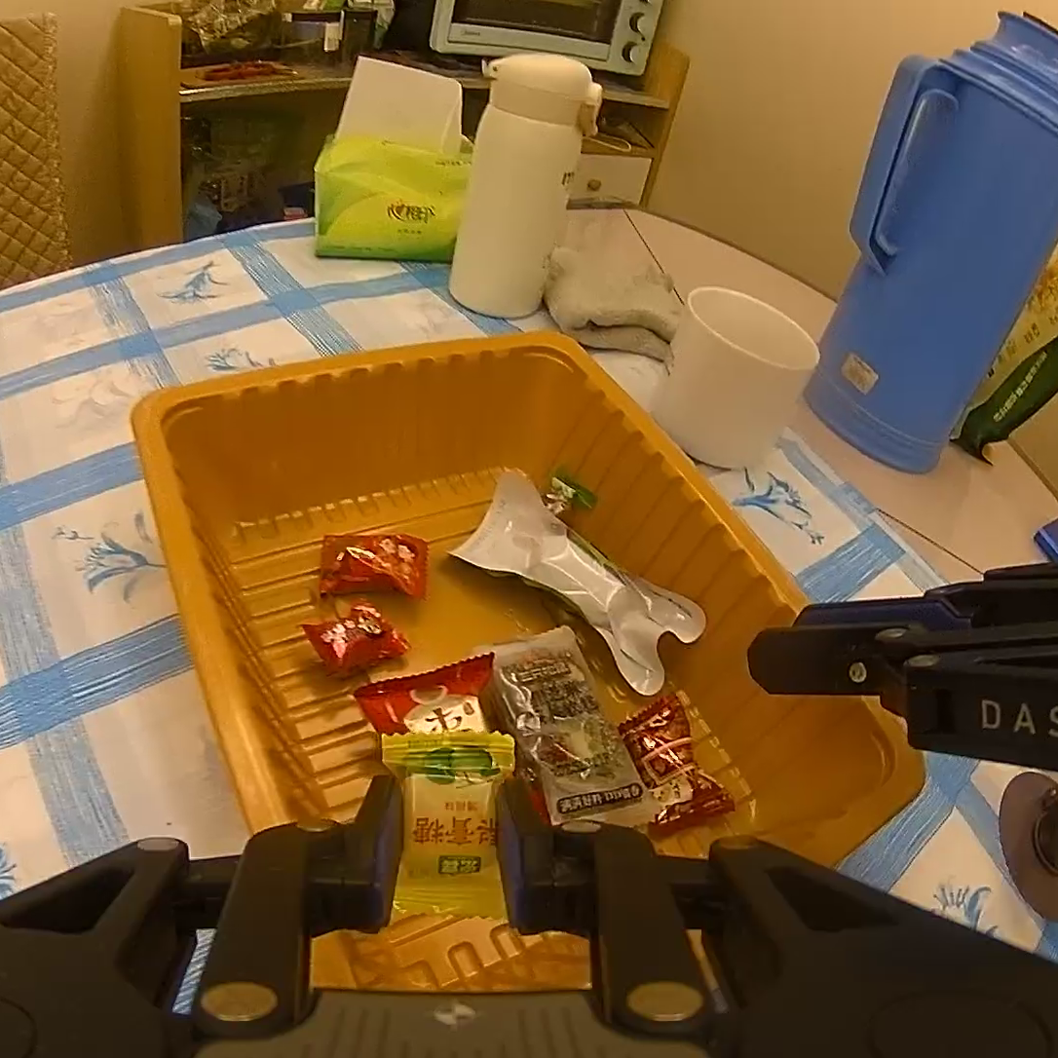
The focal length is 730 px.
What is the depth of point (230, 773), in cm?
18.8
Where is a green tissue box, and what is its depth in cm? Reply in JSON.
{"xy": [390, 209], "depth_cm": 47.5}
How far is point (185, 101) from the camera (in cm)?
70.0
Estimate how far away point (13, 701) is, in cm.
25.3
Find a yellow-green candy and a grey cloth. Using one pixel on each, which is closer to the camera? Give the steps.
Yellow-green candy: pixel (450, 829), depth ≈ 14.2 cm
Grey cloth: pixel (608, 296), depth ≈ 46.9 cm
Comparison: 14.2 < 46.9
Closer to the camera: yellow-green candy
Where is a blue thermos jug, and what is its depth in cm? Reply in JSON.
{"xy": [959, 244], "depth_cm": 33.8}
